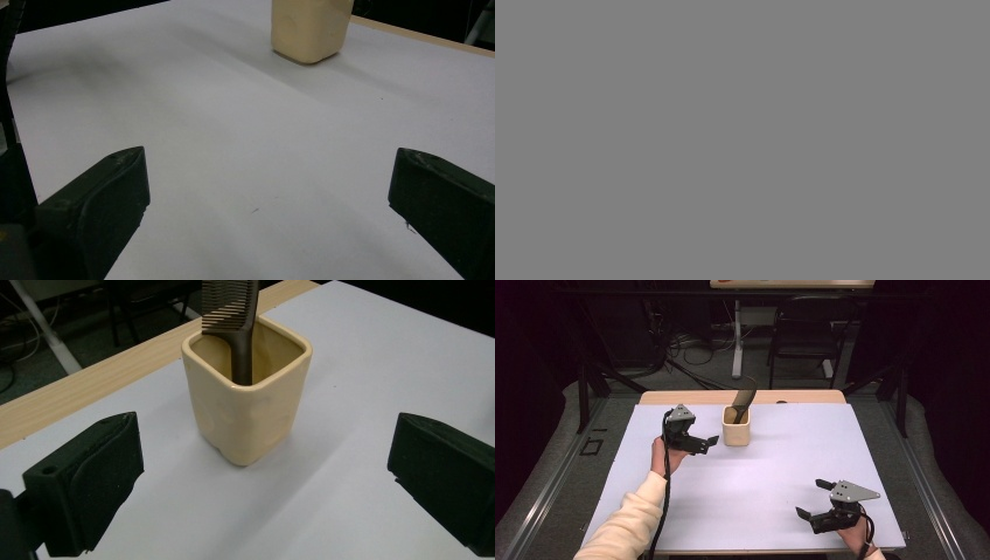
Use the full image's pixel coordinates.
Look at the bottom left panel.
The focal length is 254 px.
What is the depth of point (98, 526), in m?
0.068
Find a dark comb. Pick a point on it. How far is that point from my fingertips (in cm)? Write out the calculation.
Where the fingertips would meet: pixel (269, 436), depth ≈ 11.4 cm
Dark comb: pixel (230, 315), depth ≈ 20.7 cm
Ahead = object depth - fingertip depth = 20.7 - 11.4 = 9.3 cm
Right of the fingertips ≈ -2.4 cm
Down from the fingertips ≈ -9.3 cm
Straight-line distance = sqrt(ahead^2 + right^2 + down^2) = sqrt(9.3^2 + (-2.4)^2 + (-9.3)^2) = 13.4 cm
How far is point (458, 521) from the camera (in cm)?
6.8
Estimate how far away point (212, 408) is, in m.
0.203
